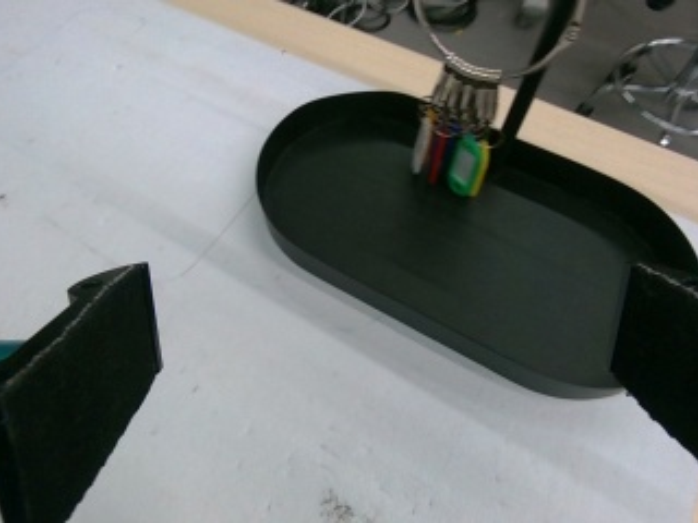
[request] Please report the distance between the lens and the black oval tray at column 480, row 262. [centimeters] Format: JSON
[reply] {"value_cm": 32.8}
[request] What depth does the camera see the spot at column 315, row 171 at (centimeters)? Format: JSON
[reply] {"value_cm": 36.5}
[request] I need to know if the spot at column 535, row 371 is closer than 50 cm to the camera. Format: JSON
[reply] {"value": true}
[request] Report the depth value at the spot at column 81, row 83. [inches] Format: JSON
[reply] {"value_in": 16.1}
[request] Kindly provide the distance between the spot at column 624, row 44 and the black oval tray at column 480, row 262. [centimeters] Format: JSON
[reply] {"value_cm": 147.1}
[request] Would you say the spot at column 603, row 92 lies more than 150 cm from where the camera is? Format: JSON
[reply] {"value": false}
